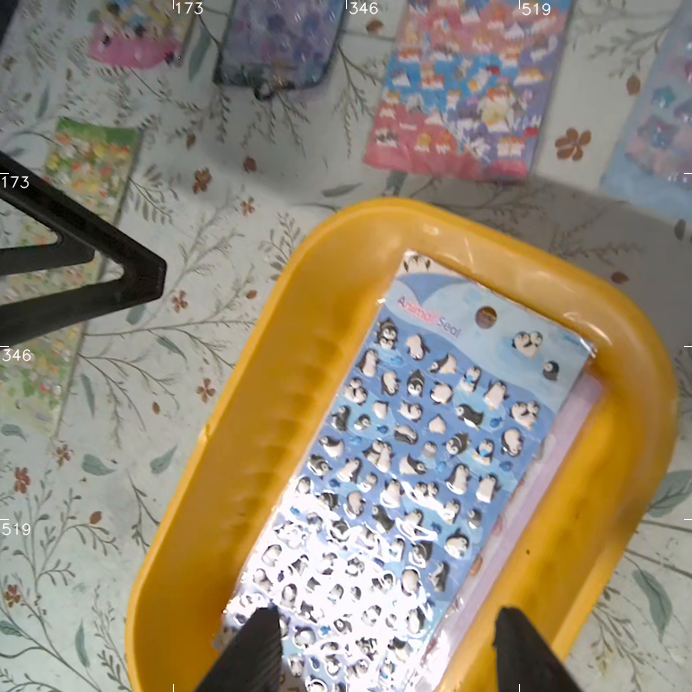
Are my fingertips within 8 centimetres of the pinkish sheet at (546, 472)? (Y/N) N.
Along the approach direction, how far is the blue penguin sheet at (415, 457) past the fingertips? 11.0 centimetres.
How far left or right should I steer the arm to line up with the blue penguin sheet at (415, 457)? Right by 1.0 centimetres.
